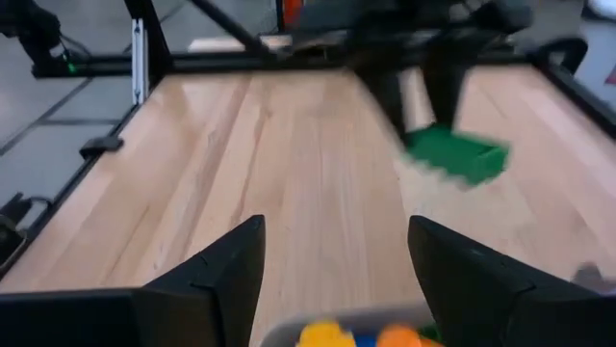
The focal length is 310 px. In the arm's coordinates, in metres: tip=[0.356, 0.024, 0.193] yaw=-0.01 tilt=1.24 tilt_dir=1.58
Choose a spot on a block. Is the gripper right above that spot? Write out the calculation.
Block: pixel (455, 153)
Where the gripper would land: (339, 340)
Offset right in the picture ≈ 0.093 m
Offset up in the picture ≈ 0.112 m
Picture right, in the arm's axes = (cos(yaw), sin(yaw)) = (cos(-0.01), sin(-0.01)) = (1.000, -0.010)
Picture up, in the arm's axes = (-sin(yaw), cos(yaw)) = (0.010, 1.000)
Move = offset right × picture right + offset up × picture up = 0.093 × (1.000, -0.010) + 0.112 × (0.010, 1.000) = (0.094, 0.111) m
New position = tip + move = (0.356, 0.024) + (0.094, 0.111) = (0.450, 0.135) m
Length of the move = √(0.094² + 0.111²) = 0.145 m
Lined up (within 0.02 m)? 0.145 ≥ 0.02, so no
